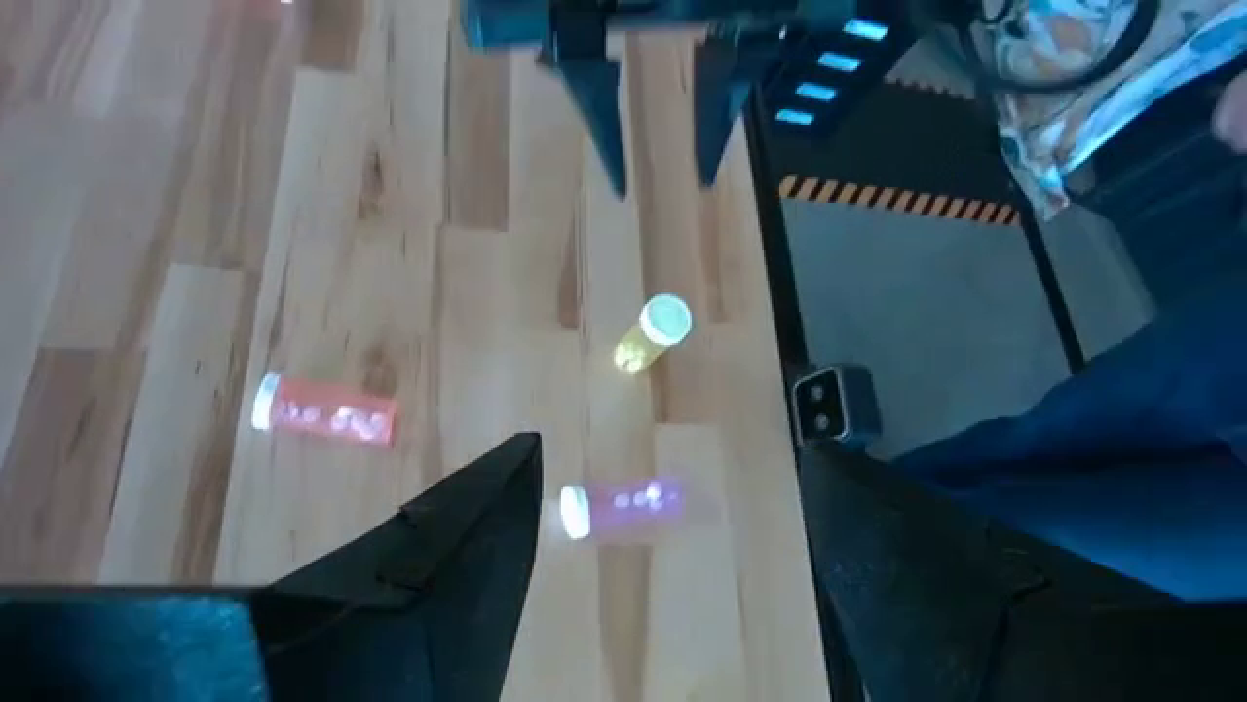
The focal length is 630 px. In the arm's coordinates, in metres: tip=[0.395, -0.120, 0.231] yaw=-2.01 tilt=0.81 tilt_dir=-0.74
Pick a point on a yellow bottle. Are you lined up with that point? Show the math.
Yellow bottle: pixel (659, 330)
Spot straight below the gripper: (504, 577)
Error right in the image ~ 0.064 m
Error up in the image ~ 0.121 m
Image right, in the arm's axes = (cos(yaw), sin(yaw)) = (cos(-2.01), sin(-2.01)) = (-0.425, -0.905)
Image up, in the arm's axes = (-sin(yaw), cos(yaw)) = (0.905, -0.425)
Move = error right * image right + error up * image up = 0.064 * (-0.425, -0.905) + 0.121 * (0.905, -0.425) = (0.082, -0.109) m
Goal = tip + move = (0.395, -0.120) + (0.082, -0.109) = (0.477, -0.229) m
Distance to move = sqrt(0.082**2 + (-0.109)**2) = 0.136 m
Lined up (within 0.02 m)? 0.136 >= 0.02, so no
